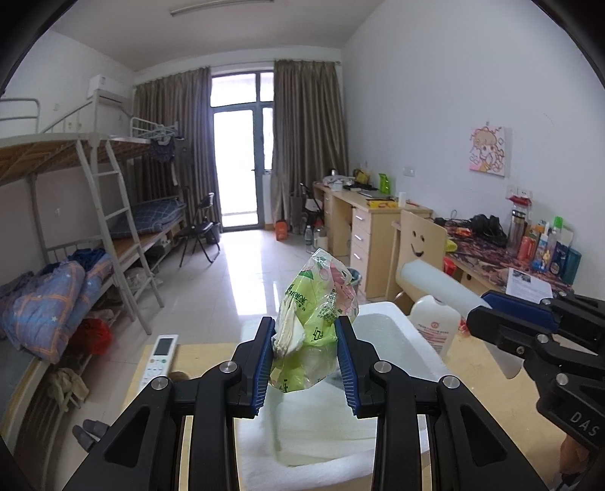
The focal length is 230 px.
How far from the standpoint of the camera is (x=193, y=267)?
94.01 inches

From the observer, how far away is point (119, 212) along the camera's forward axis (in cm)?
121.3

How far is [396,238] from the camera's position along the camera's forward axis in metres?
1.224

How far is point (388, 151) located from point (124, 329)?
2.906 meters

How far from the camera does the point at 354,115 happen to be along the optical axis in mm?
2682

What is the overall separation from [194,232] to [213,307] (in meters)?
1.073

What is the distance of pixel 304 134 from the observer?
3.001 m

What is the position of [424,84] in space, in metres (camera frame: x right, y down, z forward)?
(0.961, -1.435, 1.264)

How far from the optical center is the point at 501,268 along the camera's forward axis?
0.652 meters

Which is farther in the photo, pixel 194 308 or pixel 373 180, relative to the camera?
pixel 373 180

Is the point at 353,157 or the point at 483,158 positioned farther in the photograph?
the point at 353,157

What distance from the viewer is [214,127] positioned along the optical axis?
2.891m

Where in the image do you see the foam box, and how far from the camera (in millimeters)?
[382,332], 241 millimeters

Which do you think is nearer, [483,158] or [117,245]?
[483,158]

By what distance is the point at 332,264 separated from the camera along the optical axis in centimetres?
13.1

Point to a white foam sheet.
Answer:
(303, 427)

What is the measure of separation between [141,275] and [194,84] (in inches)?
111.68

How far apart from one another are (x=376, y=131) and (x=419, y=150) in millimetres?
853

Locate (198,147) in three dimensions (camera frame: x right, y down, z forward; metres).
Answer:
(-1.520, -1.673, 2.808)
